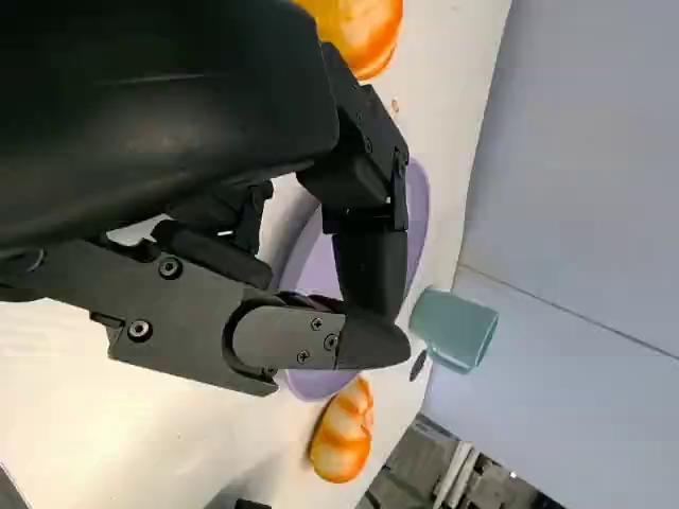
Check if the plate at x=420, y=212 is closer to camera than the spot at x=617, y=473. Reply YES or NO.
YES
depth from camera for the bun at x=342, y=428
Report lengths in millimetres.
405
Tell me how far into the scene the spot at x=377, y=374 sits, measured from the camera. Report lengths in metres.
0.511
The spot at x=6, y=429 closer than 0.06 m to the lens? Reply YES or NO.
NO
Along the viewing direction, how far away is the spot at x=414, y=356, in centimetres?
63.7
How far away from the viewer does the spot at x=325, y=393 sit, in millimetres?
339
